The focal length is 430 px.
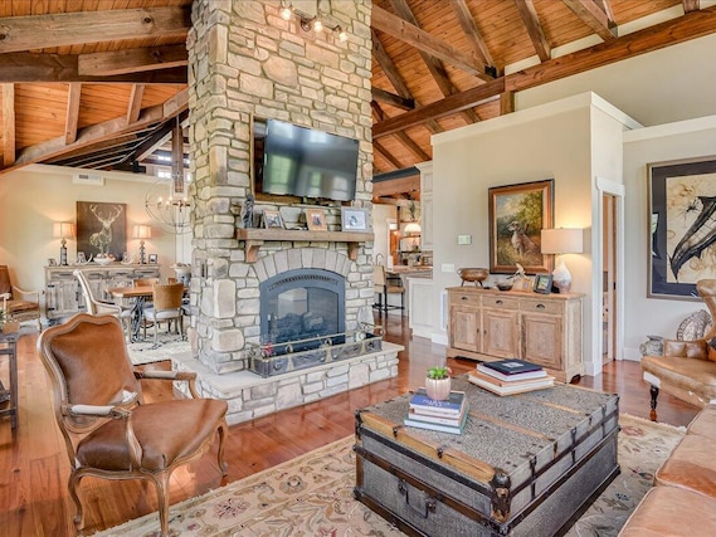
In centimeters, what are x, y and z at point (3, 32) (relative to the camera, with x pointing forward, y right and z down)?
(368, -313, -208)

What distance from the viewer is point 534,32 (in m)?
6.24

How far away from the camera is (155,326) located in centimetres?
636

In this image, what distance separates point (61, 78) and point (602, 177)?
621 cm

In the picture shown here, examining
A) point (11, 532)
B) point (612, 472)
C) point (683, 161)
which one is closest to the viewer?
point (11, 532)

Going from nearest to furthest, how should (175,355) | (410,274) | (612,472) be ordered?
(612,472)
(175,355)
(410,274)

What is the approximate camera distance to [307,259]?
426 centimetres

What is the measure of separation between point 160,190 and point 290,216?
713cm

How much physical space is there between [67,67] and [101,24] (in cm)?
118

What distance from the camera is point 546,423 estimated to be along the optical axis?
7.09ft

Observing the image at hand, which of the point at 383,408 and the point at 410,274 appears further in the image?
the point at 410,274

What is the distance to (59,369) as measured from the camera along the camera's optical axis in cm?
224

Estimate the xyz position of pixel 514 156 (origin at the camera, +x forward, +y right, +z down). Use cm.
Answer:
(549, 195, -141)

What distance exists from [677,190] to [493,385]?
4.17 meters

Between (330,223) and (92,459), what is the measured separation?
9.83 feet

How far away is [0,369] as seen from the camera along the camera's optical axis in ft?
16.2

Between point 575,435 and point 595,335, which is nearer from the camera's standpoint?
point 575,435

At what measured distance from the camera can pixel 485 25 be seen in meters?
6.75

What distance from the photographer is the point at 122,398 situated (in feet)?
8.43

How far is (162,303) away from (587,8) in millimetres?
6813

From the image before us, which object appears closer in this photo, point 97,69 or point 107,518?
point 107,518

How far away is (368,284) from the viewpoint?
15.8 feet

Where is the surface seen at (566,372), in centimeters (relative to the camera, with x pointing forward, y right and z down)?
(452, 215, 108)
